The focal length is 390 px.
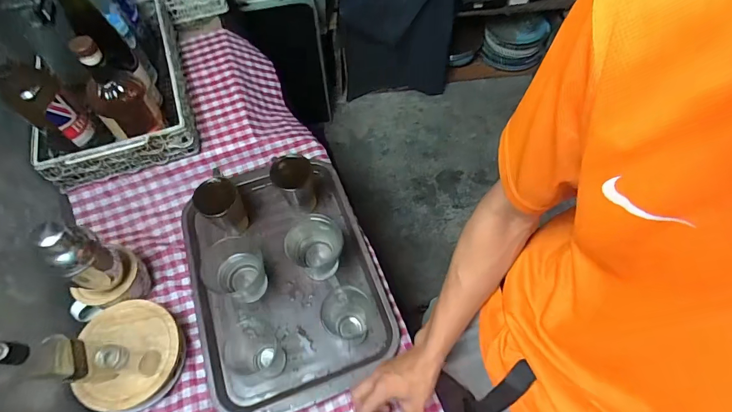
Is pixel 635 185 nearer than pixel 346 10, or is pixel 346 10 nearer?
pixel 635 185

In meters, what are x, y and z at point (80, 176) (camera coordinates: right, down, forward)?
(-0.509, -0.052, 0.704)

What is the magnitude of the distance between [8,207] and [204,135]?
320 millimetres

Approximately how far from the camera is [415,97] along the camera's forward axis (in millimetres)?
1717

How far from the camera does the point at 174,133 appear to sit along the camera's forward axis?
0.696 m

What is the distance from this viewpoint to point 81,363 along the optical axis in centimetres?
50.1

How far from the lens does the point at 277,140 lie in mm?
800

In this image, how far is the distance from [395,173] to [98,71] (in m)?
1.090

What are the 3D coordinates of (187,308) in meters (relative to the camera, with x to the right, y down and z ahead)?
(-0.300, 0.172, 0.663)

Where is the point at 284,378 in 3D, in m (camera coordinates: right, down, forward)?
(-0.127, 0.267, 0.611)

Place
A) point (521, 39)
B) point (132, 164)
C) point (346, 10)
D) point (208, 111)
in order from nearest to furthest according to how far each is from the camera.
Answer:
1. point (132, 164)
2. point (208, 111)
3. point (346, 10)
4. point (521, 39)

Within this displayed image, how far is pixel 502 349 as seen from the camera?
458 millimetres

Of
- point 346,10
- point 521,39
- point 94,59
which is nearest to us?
point 94,59

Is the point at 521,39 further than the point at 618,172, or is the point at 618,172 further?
the point at 521,39

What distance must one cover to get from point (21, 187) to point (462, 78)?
1.581 m

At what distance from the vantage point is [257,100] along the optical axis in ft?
2.830

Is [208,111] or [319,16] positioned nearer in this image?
[208,111]

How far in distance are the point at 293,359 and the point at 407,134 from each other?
1.173 m

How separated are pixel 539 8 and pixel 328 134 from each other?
92.7 centimetres

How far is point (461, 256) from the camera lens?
0.474m

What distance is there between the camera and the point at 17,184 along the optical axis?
0.614m

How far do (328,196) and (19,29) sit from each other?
589 millimetres

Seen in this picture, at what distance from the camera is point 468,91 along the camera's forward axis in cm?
169.8
